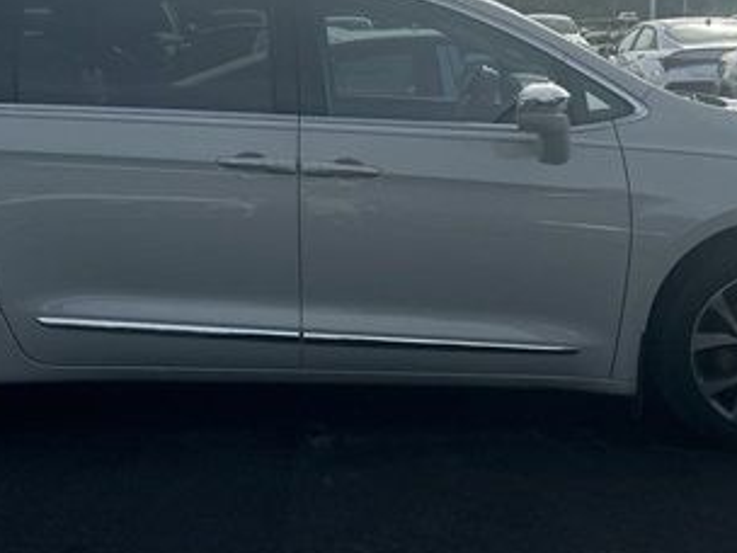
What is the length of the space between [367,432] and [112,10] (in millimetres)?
1857

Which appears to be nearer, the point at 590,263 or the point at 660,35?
the point at 590,263

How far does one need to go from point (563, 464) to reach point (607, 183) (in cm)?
101

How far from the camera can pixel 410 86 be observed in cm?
506

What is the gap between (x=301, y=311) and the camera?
16.2 ft

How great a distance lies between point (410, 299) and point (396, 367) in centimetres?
26

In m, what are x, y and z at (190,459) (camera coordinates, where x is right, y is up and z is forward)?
(-0.64, -0.66, 4.93)

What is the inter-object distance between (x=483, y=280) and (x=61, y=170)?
157cm

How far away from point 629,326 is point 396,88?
3.97 feet

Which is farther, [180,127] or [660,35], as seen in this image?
[660,35]

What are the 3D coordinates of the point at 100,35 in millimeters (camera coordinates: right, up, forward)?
(-997, 897, 4986)

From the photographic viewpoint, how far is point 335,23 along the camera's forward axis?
5006 mm

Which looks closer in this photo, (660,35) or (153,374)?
(153,374)

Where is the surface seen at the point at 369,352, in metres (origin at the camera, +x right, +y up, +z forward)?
(0.00, -0.28, 4.98)

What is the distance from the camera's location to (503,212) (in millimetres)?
4884

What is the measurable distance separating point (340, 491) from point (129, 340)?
0.98 meters

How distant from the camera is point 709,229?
4.92 metres

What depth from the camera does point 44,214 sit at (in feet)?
16.0

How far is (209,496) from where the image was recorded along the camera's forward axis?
4579 millimetres

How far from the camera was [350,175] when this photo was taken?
4.85 m

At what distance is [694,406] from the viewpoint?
501 cm
